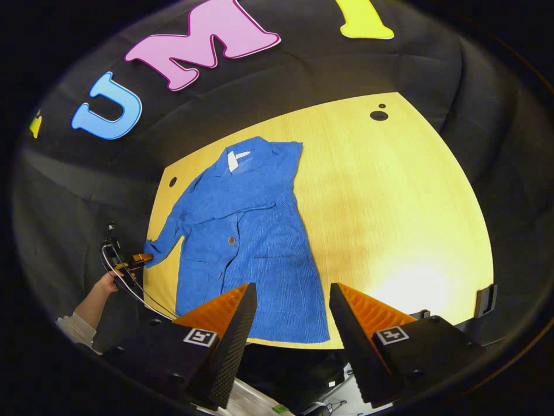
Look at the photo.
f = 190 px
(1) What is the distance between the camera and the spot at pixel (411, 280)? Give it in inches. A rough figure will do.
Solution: 10 inches
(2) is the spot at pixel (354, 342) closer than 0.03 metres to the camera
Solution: nope
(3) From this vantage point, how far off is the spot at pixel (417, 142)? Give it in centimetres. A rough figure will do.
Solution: 35 centimetres
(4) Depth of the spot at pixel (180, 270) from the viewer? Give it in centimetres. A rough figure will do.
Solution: 50 centimetres
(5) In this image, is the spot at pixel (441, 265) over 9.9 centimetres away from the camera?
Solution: yep
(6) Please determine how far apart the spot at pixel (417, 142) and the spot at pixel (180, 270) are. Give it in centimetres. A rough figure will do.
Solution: 80 centimetres
